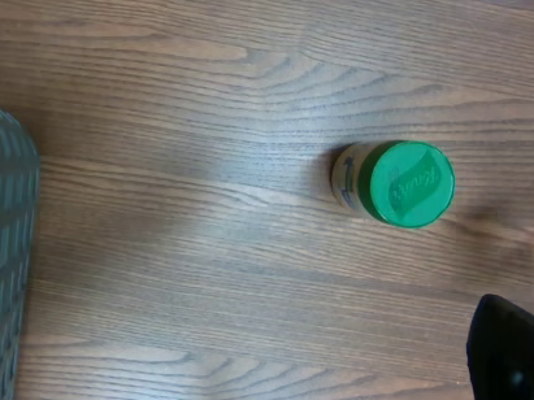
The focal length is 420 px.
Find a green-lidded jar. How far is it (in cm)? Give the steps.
Pixel: (393, 177)
Edges: (393, 142), (393, 224)
Apparent size = 224 - 142 = 82 px
Physical size ≈ 6.0 cm
Distance from the camera = focal length * physical size / apparent size = 420 * 6.0 / 82 = 30.7 cm
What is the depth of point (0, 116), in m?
0.280
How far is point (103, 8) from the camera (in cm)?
37.1
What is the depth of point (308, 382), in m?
0.402
